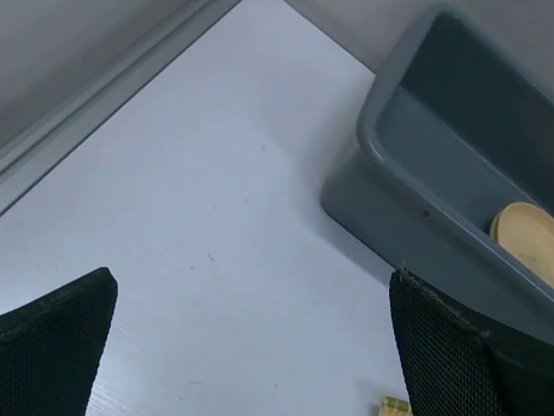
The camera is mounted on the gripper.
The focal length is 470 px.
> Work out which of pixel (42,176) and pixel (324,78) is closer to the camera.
pixel (42,176)
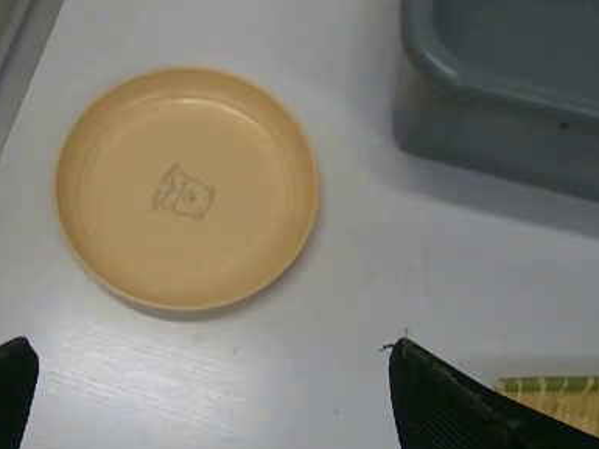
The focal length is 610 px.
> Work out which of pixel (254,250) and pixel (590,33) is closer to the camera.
pixel (254,250)
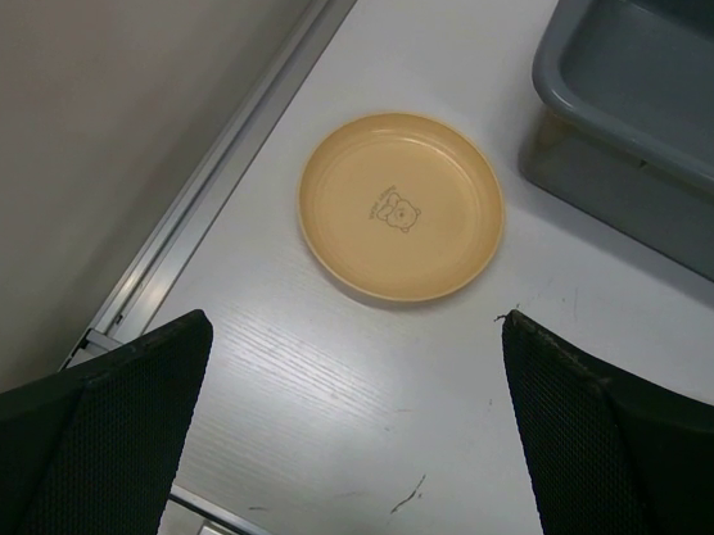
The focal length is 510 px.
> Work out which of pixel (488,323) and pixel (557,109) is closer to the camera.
pixel (557,109)
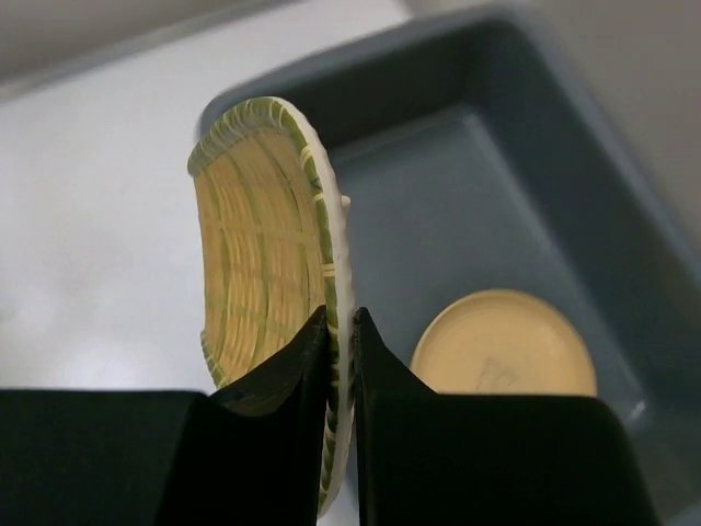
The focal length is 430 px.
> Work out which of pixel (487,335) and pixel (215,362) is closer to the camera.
pixel (215,362)
